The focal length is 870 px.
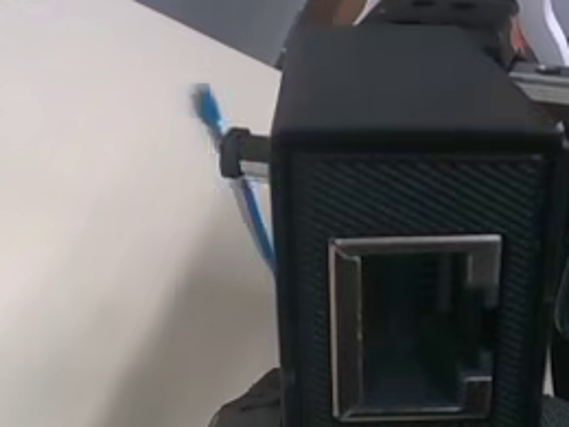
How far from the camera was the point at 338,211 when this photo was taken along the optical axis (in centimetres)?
6.8

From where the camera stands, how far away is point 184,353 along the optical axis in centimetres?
32.9

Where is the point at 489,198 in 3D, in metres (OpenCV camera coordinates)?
(0.016, -0.001, 0.067)

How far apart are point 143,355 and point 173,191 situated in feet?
0.449

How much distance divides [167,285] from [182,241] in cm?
4.0

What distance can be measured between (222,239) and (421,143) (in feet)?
1.158

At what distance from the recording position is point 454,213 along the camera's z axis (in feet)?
0.222

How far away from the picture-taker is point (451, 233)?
6.8 centimetres

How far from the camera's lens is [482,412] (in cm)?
6.9

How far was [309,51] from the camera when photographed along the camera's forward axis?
9.8 centimetres

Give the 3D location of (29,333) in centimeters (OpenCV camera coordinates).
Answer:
(-9.0, 4.3, 30.4)

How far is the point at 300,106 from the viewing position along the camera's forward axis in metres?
0.075

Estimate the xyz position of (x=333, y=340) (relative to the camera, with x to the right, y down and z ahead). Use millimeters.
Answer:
(4, 10, 70)

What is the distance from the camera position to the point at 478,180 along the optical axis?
67 mm

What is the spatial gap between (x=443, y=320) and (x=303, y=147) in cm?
1.8

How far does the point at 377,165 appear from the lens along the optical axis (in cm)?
6.8
